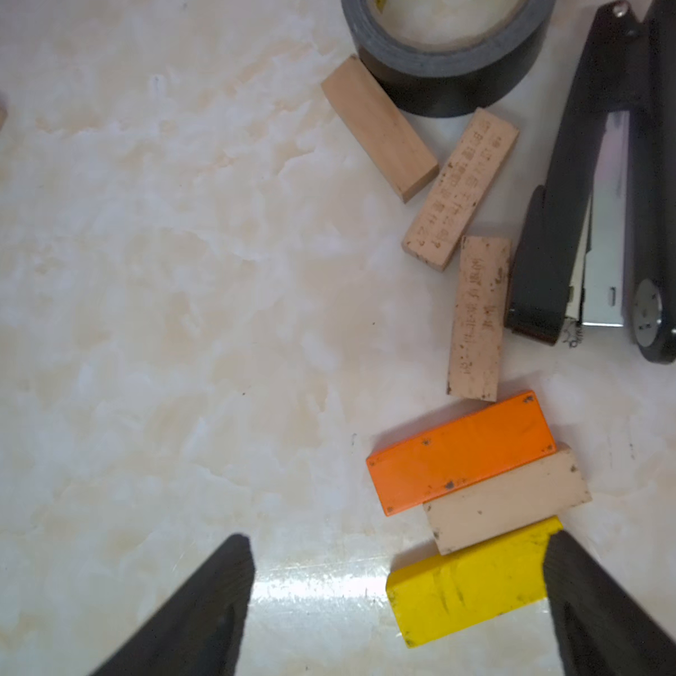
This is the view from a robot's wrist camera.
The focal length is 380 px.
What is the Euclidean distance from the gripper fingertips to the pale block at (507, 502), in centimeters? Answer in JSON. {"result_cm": 10}
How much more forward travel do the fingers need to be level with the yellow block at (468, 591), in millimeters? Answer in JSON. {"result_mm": 49}
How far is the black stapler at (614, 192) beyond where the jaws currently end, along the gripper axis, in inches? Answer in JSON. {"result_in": 5}
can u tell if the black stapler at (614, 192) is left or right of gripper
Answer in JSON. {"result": "right"}
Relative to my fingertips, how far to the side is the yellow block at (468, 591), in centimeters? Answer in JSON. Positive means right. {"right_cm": 4}
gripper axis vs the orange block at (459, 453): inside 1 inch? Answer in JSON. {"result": false}
